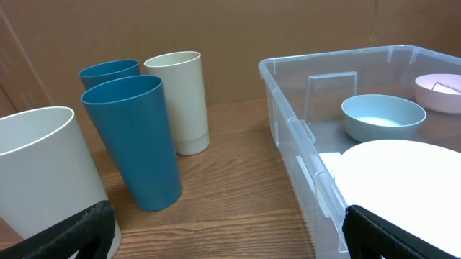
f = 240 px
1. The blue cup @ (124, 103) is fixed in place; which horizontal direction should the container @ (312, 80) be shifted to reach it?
Left.
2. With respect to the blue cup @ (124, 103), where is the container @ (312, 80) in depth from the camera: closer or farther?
Farther.
